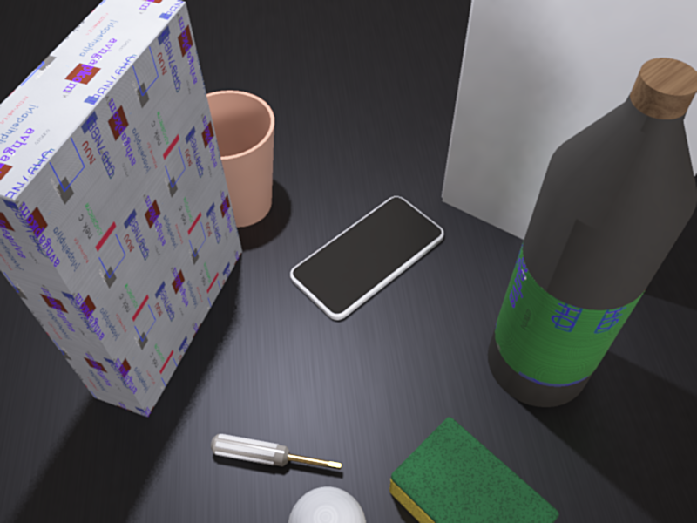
1. Is it more than 100 centimeters from the camera to the phone at (x=366, y=257)?
Nope.
2. Estimate how far from the lens the bottle at (x=597, y=238) is. In centimetres, please. Leave out the unit.
39.2
3. Quick sanity check: the box at (x=117, y=199) more than 20 centimeters out from the camera?
Yep.
4. Tell me how far it is between the phone at (x=366, y=257) and the bottle at (x=597, y=238). In centimetres, please. Leave out the unit.
29.2
5. Which object has the greater depth, point (x=395, y=171) or the screwdriver at (x=262, y=451)?
point (x=395, y=171)
